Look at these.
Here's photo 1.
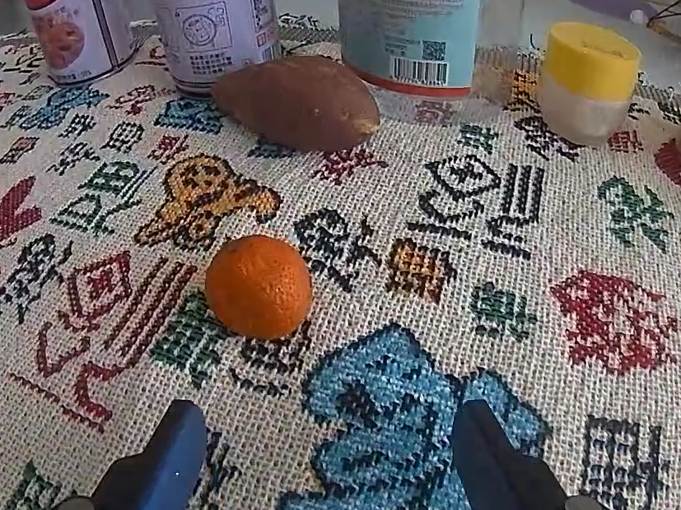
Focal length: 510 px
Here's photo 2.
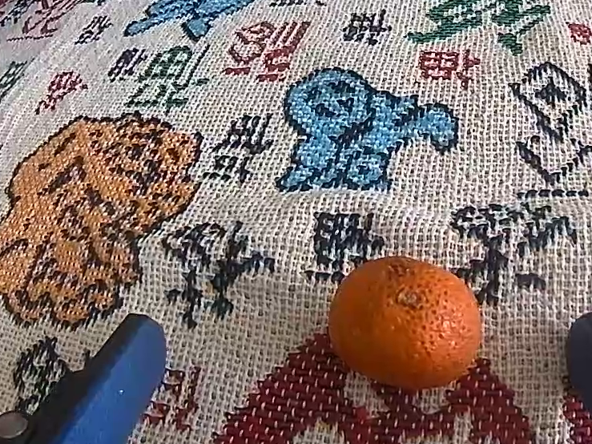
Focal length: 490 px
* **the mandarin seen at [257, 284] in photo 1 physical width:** 31 mm
